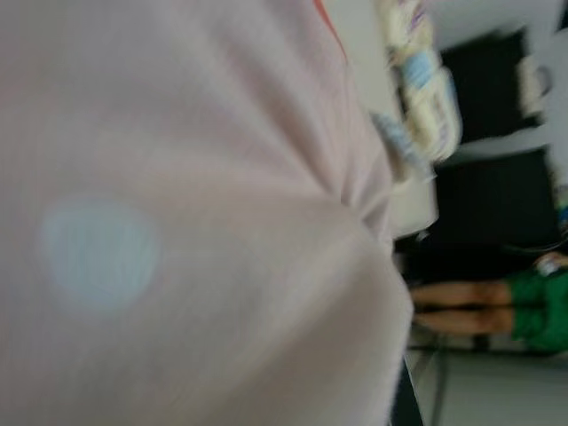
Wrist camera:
Prompt: Which one is farther, camera-wise: the spot at pixel (x=15, y=374) or the spot at pixel (x=22, y=150)?
1) the spot at pixel (x=15, y=374)
2) the spot at pixel (x=22, y=150)
Response: 2

Prompt: I'm trying to figure out if the spot at pixel (x=183, y=398) or the spot at pixel (x=3, y=384) is closer to the camera. Which?
1) the spot at pixel (x=3, y=384)
2) the spot at pixel (x=183, y=398)
Response: 1

Prompt: Guess how far the spot at pixel (x=13, y=244) is from the lens.
1) 11.5 cm
2) 48.5 cm
3) 23.7 cm
Response: 1

Prompt: What is the distance between the camera and the spot at pixel (x=70, y=404)?
1) 62.6 cm
2) 19.0 cm
3) 10.5 cm
4) 34.5 cm
Response: 3

Prompt: does the spot at pixel (x=14, y=289) sit further than 7.1 cm away from the lens
1) Yes
2) No
Response: 1

Prompt: need distance the spot at pixel (x=70, y=404) to the spot at pixel (x=183, y=398)
1) 0.8 cm
2) 3.4 cm
3) 1.3 cm
4) 2.1 cm
Response: 2

